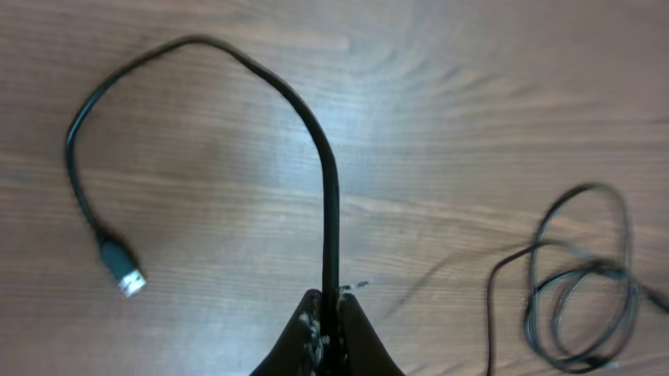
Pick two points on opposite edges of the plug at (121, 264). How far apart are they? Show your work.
Physical size ≈ 4.6 cm
Endpoints: (104, 238), (138, 291)
Size in pixels = √((138 - 104)² + (291 - 238)²) = 63 px
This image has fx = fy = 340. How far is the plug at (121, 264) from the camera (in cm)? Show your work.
Depth = focal length · physical size / size in pixels = 340 · 4.6 / 63 = 24.8 cm
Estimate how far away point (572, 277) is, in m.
0.37
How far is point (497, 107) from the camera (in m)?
0.30
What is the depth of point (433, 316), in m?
0.33
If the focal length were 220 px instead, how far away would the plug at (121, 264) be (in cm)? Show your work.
Depth = focal length · physical size / size in pixels = 220 · 4.6 / 63 = 16.1 cm
